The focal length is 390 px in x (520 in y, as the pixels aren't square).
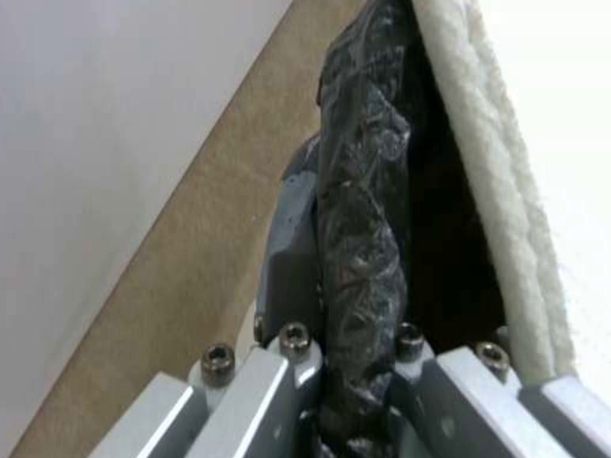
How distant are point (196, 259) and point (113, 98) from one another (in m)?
0.224

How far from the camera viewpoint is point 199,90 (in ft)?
1.827

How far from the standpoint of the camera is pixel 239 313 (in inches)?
21.01

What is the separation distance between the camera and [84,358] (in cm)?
46.1

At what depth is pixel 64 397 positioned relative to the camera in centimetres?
43.7

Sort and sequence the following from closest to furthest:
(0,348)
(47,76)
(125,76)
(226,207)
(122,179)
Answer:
(47,76), (0,348), (125,76), (122,179), (226,207)

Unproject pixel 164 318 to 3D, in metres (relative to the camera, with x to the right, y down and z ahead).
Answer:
(-0.188, 0.089, 0.505)

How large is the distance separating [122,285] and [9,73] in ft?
0.964

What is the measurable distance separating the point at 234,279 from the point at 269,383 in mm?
485

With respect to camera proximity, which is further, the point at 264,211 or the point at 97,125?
the point at 264,211

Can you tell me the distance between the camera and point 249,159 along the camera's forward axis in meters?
0.653

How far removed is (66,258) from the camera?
379mm

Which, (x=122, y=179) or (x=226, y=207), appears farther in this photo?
(x=226, y=207)

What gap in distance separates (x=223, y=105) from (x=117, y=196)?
279mm

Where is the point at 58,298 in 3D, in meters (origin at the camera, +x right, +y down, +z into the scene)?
(-0.255, 0.054, 0.387)

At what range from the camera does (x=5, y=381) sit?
34.5 centimetres

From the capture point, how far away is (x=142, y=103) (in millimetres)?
422

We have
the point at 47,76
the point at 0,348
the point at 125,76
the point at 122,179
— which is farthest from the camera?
the point at 122,179

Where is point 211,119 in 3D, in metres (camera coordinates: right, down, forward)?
(-0.156, -0.135, 0.641)

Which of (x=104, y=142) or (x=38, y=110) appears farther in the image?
(x=104, y=142)

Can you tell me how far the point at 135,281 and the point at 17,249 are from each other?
0.209m

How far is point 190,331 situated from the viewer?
1.663 ft

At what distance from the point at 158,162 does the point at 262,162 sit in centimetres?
19.6
